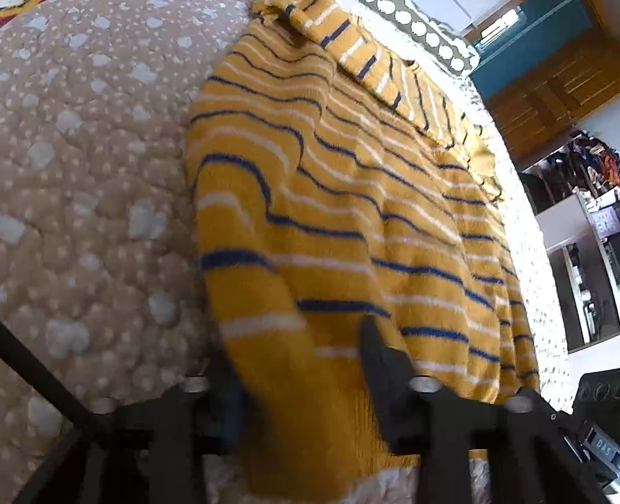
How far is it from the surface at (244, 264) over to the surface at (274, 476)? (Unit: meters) 0.076
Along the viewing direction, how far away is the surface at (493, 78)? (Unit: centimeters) 265.5
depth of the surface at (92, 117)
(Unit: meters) 0.117
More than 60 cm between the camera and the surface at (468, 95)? yep
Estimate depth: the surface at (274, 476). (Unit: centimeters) 9.1
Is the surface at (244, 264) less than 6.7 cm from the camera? nope
